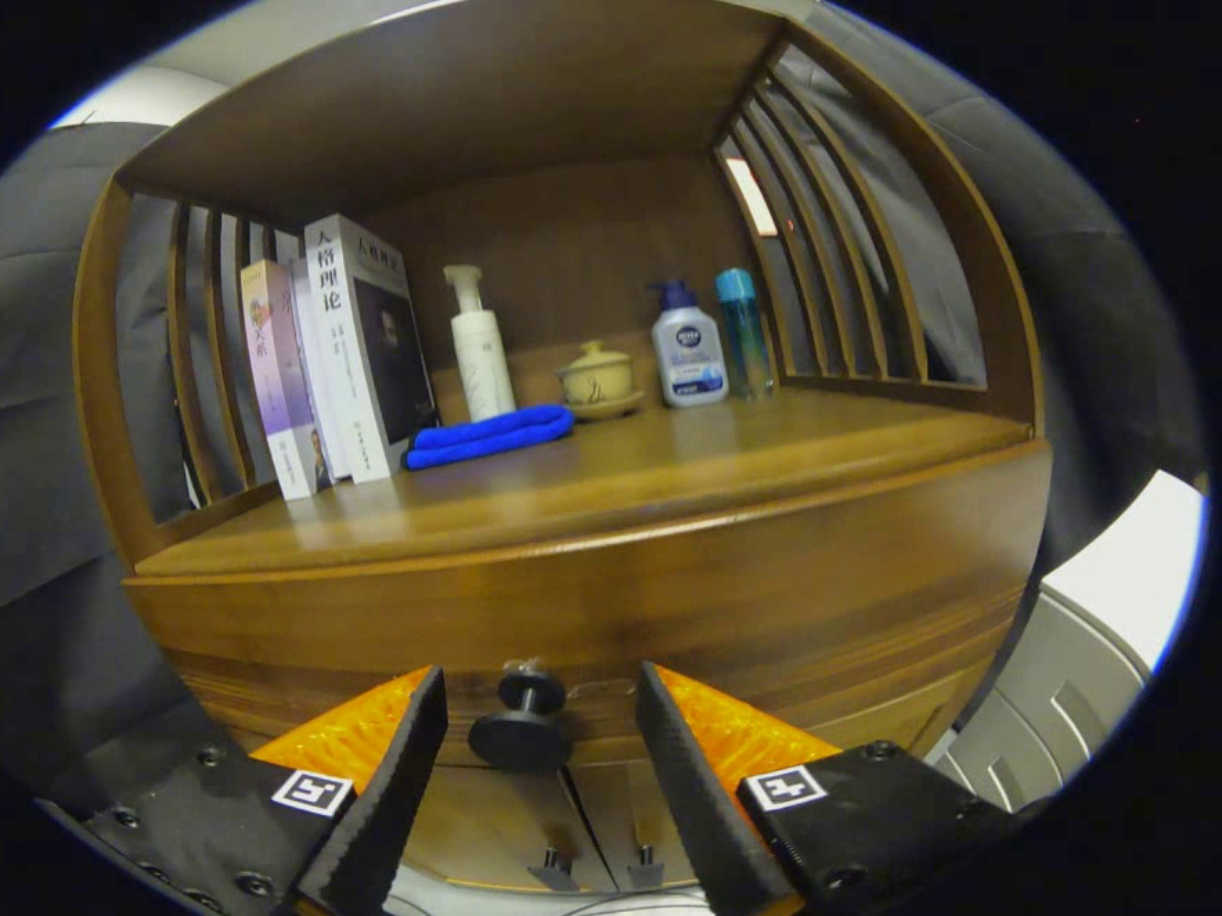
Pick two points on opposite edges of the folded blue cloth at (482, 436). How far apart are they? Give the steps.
Actual span: about 13.5 cm
Edges: (406, 453), (574, 417)
Span in the image = sqrt((574 - 406)^2 + (453 - 417)^2) = 172 px
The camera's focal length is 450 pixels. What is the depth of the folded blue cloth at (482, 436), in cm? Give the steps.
Depth = focal length * actual span / span in the image = 450 * 13.5 / 172 = 35.3 cm
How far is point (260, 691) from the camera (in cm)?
19.4
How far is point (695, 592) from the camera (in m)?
0.153
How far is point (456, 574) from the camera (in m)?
0.161
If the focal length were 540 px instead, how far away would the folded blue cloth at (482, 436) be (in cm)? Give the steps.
Depth = focal length * actual span / span in the image = 540 * 13.5 / 172 = 42.4 cm
